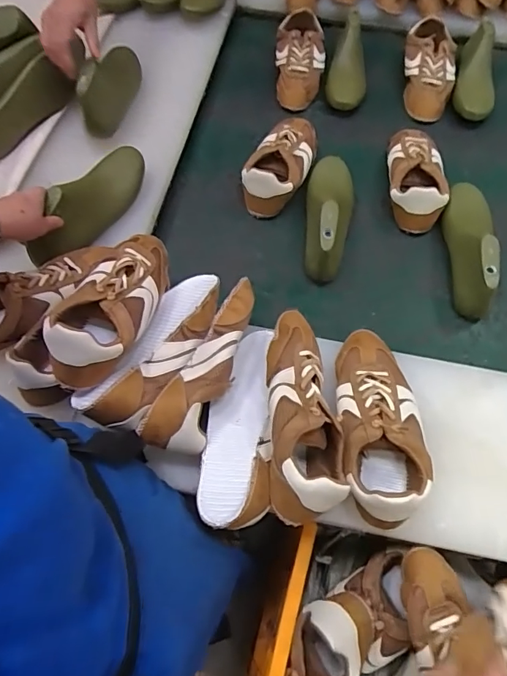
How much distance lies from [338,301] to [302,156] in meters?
0.296

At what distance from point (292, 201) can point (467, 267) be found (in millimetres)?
310

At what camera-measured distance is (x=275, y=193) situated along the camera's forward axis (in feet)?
2.573

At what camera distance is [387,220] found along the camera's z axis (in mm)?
842

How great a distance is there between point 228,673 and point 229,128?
1.277 meters

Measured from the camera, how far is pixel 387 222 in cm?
84.1

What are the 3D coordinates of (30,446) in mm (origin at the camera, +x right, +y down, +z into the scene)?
(-127, 62, 258)

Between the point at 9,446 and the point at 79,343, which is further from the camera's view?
the point at 79,343

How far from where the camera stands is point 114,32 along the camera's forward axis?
2.964ft

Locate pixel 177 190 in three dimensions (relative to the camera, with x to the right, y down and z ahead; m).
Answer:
(-0.139, -0.269, 0.827)

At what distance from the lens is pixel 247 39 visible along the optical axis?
3.409 ft

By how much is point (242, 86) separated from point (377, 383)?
734mm

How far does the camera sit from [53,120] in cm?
80.7

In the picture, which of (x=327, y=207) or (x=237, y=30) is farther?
(x=237, y=30)

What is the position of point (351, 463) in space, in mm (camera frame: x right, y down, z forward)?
(113, 146, 526)

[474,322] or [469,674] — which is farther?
[474,322]

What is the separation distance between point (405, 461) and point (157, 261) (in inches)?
16.59

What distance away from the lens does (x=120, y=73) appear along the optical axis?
87.0 centimetres

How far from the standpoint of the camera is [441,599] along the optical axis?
1.710ft

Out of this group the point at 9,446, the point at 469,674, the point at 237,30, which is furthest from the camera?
the point at 237,30

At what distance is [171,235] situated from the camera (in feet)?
2.607

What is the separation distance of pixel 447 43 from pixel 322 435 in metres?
0.908

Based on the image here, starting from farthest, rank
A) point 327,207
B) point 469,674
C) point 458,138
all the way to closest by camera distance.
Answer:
point 458,138 > point 327,207 > point 469,674
